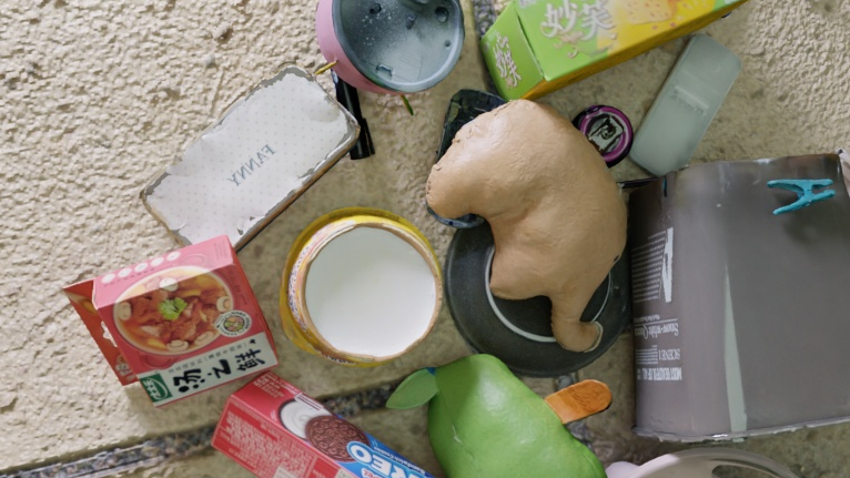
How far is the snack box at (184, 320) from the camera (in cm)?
78.6
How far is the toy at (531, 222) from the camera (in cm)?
84.7
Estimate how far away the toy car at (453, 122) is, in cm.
87.5
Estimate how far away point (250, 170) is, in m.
0.785
